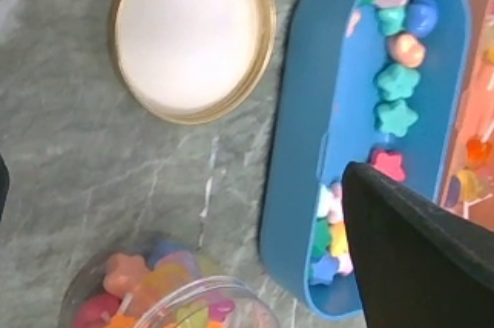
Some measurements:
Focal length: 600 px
Query: Give the straight-line distance between the lid at pixel <194, 5> and the tool tip.
1: 265 millimetres
2: 496 millimetres
3: 141 millimetres
Result: 3: 141 millimetres
